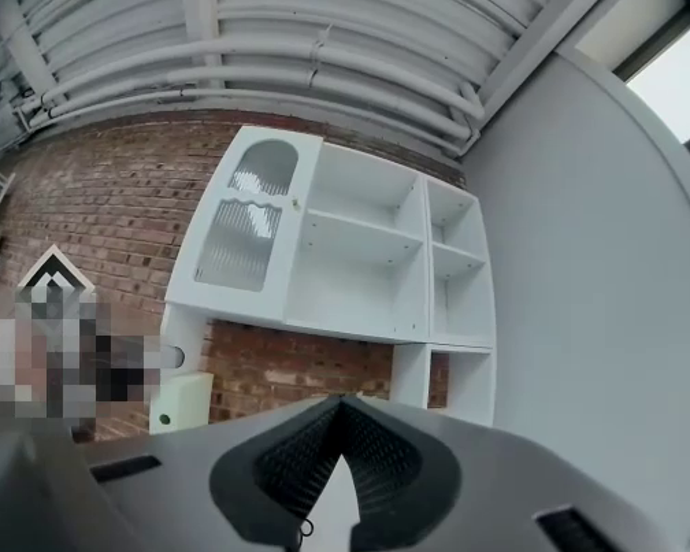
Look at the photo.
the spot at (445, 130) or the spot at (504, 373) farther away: the spot at (445, 130)
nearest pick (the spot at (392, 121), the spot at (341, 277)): the spot at (341, 277)
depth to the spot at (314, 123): 1.206 m
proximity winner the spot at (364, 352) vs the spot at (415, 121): the spot at (364, 352)
